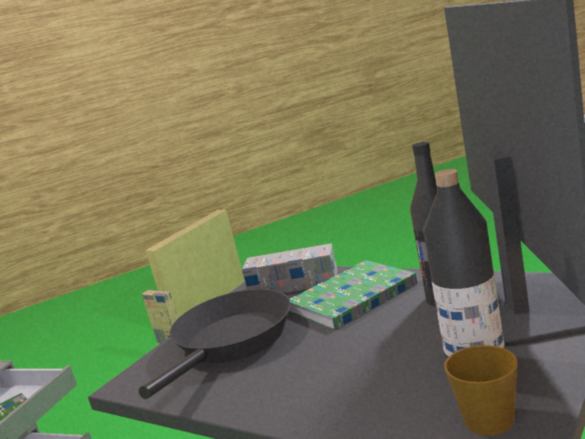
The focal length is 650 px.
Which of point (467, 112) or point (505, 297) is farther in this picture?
point (467, 112)

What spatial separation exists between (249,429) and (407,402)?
23.5 centimetres

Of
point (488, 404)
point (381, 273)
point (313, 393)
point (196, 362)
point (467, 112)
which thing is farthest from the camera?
point (381, 273)

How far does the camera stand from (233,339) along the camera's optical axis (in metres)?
1.249

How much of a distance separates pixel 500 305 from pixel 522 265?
0.324ft

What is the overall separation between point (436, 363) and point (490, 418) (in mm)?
204

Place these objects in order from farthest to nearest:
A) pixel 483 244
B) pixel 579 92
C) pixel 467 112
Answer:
pixel 467 112 → pixel 483 244 → pixel 579 92

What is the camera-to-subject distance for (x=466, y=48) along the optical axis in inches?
45.40

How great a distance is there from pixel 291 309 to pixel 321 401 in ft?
1.130

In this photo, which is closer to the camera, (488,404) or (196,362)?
(488,404)

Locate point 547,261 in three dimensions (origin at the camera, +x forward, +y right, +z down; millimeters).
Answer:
(940, 369, 60)

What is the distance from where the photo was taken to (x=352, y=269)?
139.9cm

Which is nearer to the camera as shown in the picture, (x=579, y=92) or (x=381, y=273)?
(x=579, y=92)

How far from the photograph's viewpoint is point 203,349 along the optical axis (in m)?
1.149

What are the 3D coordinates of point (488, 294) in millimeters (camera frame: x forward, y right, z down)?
(907, 274, 105)

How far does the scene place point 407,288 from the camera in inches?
51.18

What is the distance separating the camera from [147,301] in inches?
109.90

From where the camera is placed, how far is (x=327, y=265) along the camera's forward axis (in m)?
1.388

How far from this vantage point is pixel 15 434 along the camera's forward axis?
73.05 inches

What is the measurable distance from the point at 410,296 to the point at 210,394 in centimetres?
43.4

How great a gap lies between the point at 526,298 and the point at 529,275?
0.472 feet

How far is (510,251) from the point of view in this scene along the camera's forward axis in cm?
106.0

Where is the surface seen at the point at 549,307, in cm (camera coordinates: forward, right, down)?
(108.6, 43.1, 14.8)
